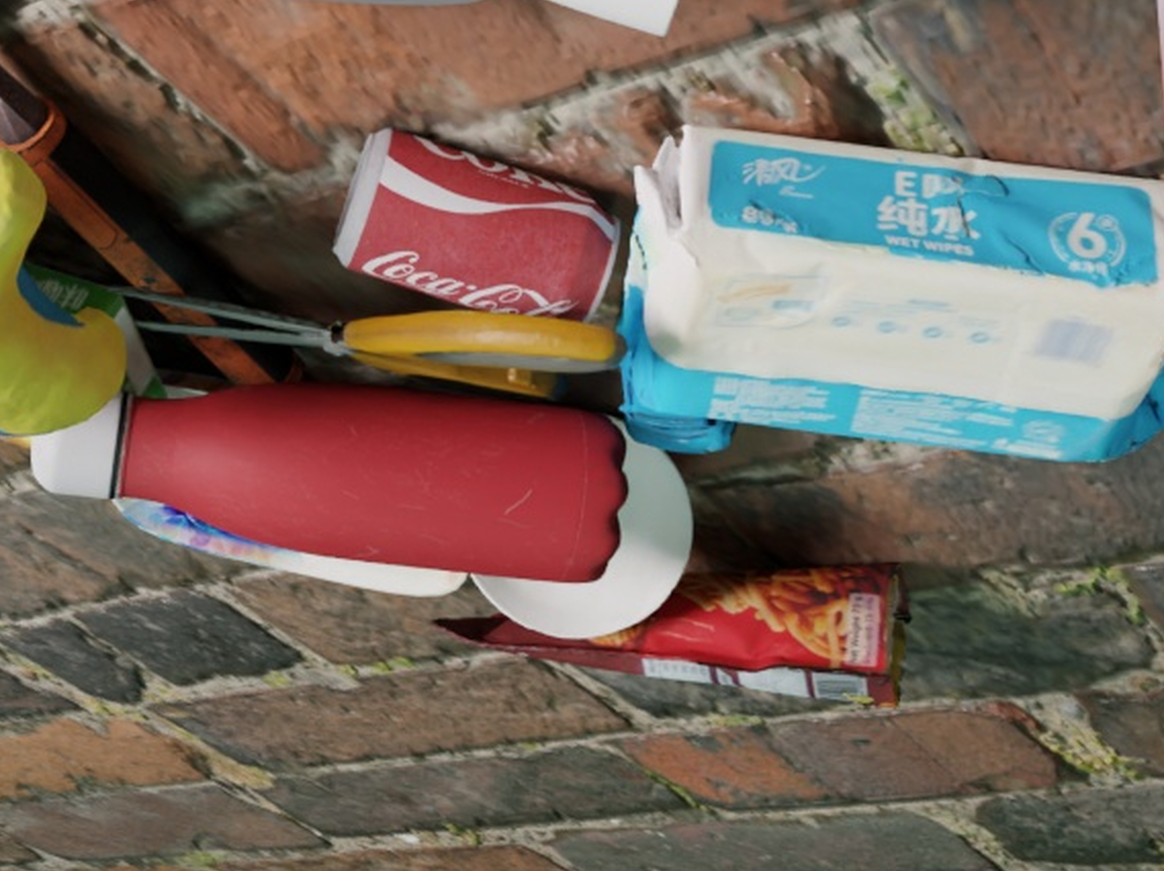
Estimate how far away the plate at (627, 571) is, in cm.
83.8
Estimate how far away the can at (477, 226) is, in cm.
69.0
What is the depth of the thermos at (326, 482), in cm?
76.9
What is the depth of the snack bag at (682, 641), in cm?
88.9
